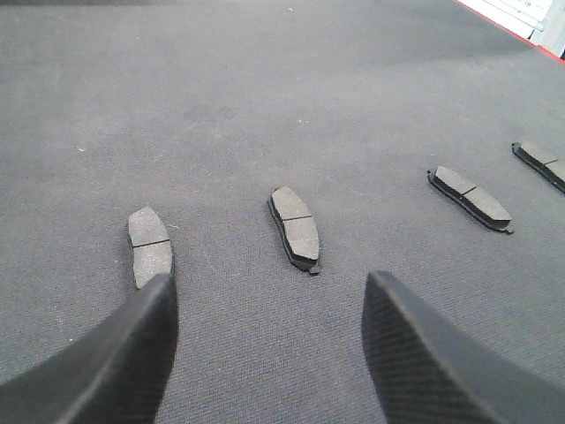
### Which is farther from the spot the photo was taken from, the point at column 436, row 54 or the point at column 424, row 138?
point at column 436, row 54

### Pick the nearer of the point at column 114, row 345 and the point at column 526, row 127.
point at column 114, row 345

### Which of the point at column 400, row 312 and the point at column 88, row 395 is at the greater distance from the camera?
point at column 400, row 312

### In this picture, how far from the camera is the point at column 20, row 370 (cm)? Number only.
31.4

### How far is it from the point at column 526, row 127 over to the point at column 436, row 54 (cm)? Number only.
24.5

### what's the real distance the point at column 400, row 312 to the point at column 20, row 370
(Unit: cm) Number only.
31.6

